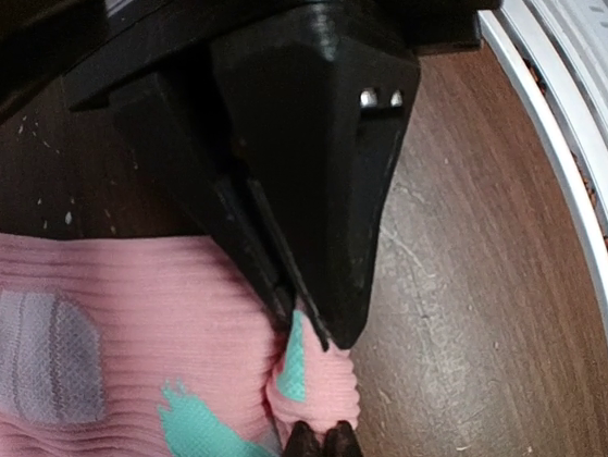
- camera depth of the spot at pixel (325, 238): 6.7 cm
- distance from the spot at pixel (159, 230) to the spot at pixel (405, 303): 8.4 cm
- pink sock (x, y): (124, 324)
